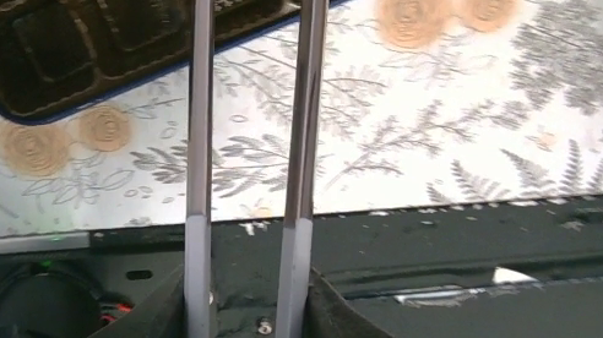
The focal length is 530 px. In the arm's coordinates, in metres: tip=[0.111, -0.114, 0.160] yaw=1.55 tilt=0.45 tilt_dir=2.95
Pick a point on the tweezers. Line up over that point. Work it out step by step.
Tweezers: at (293, 273)
Spot straight below the gripper: (228, 125)
Gap right in the picture: about 0.009 m
Gap up in the picture: about 0.016 m, ignoring height (the point only appears below the landing spot because of the viewpoint)
Picture right, in the arm's axes = (cos(yaw), sin(yaw)) = (cos(1.55), sin(1.55)) = (0.021, 1.000)
Picture up, in the arm's axes = (-sin(yaw), cos(yaw)) = (-1.000, 0.021)
Move = gap right * picture right + gap up * picture up = 0.009 * (0.021, 1.000) + 0.016 * (-1.000, 0.021) = (-0.016, 0.009) m
Goal = tip + move = (0.111, -0.114) + (-0.016, 0.009) = (0.095, -0.105) m
Length of the move = sqrt((-0.016)^2 + 0.009^2) = 0.018 m
Lined up to begin with (within 0.02 m)? 0.018 < 0.02, so yes
